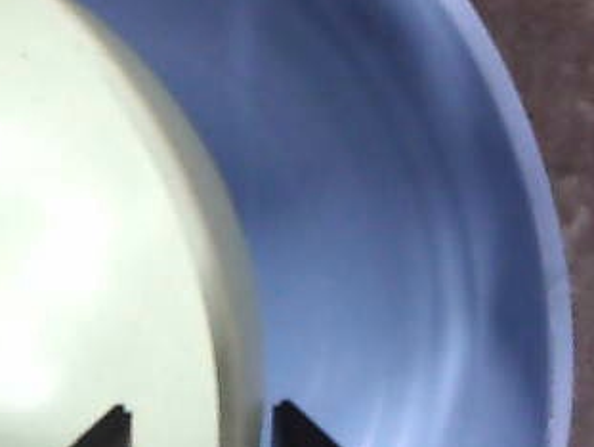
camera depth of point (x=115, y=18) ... 0.164 m.
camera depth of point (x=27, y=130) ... 0.156 m.
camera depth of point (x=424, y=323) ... 0.151 m.
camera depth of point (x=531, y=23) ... 0.146 m.
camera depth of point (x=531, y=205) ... 0.126 m.
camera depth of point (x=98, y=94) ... 0.138 m.
